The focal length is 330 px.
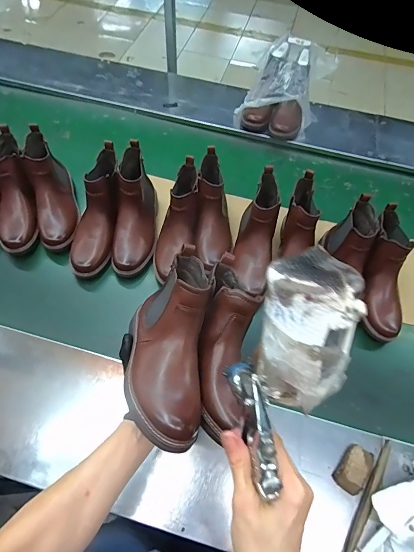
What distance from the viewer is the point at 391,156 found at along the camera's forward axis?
3.340ft

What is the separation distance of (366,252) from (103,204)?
0.57 m

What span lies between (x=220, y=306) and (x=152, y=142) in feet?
2.50

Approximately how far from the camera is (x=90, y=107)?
3.559 ft

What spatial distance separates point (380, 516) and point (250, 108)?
103.5cm

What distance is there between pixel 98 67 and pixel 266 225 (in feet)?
3.16

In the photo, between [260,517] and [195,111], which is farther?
[195,111]

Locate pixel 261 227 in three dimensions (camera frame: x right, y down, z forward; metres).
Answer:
(0.120, -0.105, 0.729)

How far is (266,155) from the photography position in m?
1.03

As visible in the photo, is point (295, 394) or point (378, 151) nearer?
point (295, 394)

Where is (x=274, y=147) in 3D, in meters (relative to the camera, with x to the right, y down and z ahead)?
(0.210, -0.400, 1.045)

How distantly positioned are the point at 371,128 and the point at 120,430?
115.0 cm

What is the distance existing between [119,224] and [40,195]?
199 mm

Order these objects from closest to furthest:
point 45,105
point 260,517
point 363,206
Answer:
point 260,517 < point 363,206 < point 45,105

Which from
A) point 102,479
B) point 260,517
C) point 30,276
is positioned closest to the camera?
point 260,517

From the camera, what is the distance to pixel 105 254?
2.533ft

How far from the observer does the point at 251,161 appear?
1.03 meters

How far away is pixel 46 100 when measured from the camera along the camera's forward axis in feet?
3.64

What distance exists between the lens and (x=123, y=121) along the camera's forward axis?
3.495ft

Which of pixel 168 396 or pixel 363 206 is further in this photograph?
pixel 363 206

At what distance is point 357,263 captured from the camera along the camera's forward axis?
698 mm

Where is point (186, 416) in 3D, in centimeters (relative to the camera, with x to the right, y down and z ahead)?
(-2.5, 17.1, 40.8)

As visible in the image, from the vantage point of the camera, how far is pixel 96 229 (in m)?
0.76
